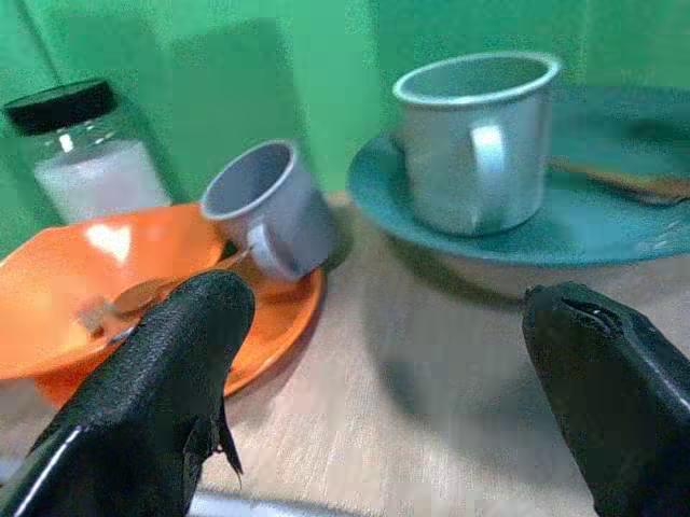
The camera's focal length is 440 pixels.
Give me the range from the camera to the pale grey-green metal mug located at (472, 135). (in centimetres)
19.3 centimetres
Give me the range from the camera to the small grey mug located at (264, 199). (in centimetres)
26.9 centimetres
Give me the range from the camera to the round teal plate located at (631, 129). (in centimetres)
27.4 centimetres
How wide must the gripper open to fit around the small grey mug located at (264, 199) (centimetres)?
6.8 centimetres
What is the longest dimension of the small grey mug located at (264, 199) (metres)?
0.101 metres
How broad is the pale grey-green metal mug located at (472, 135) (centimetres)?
7.4 centimetres
